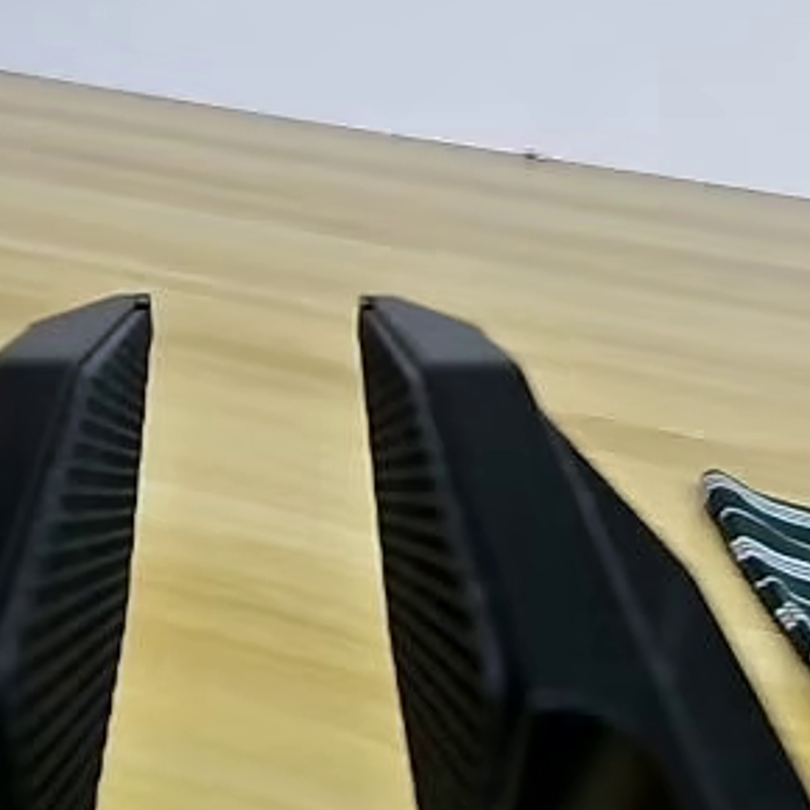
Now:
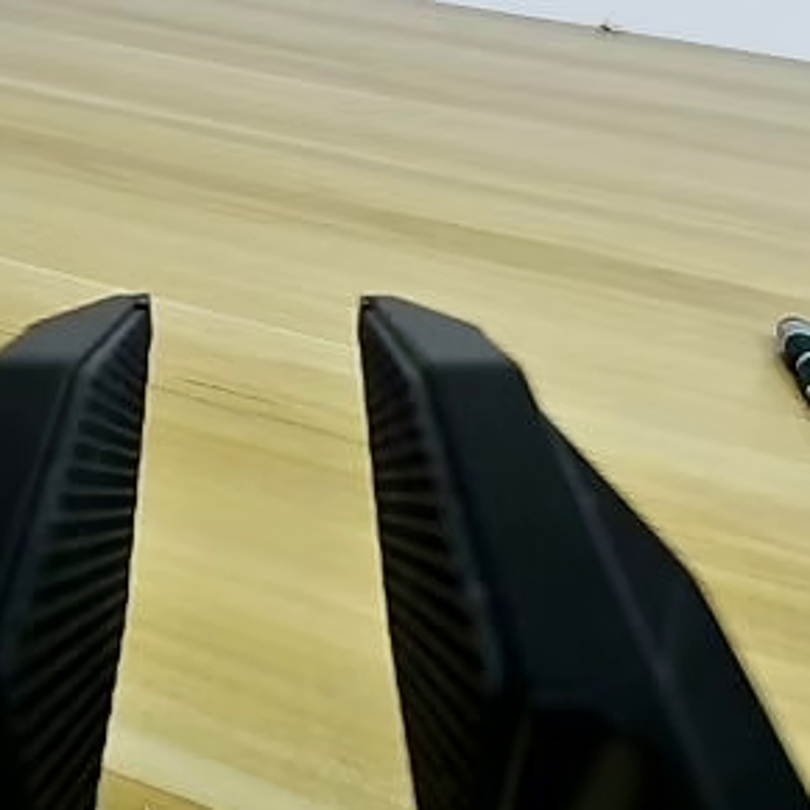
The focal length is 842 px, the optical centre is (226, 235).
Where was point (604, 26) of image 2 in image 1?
[530, 154]
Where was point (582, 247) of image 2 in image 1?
hidden
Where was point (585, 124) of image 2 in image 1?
[517, 262]
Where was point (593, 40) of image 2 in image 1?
[519, 169]
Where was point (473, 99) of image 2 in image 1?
[413, 238]
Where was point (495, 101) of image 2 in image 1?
[434, 240]
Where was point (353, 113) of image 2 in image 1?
[301, 257]
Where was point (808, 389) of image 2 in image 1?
[732, 544]
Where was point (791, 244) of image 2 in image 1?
[710, 384]
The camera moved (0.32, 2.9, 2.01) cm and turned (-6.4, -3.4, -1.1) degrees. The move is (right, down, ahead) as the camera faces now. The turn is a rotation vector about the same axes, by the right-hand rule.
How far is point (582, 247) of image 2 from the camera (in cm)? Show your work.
Same point in image 1: hidden, so can't triangulate
Depth: about 37.3 cm
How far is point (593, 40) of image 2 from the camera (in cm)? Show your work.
Same point in image 1: (519, 169)
Lens distortion: small
With the camera's turn undone = (519, 169) rotated by (6.4, 3.4, 1.1) degrees = (583, 77)
Shift in y = 77 - 40 = 37 px
Pixels from centre = 77 - 235 = -158 px
Depth = (focal length * move down - pixels from centre * move ahead) / shift = (842 * 2.9 - (-158) * 2.01) / 37 = (2441.8 - (-317.58)) / 37 = 2759.38 / 37 = 74.6 cm
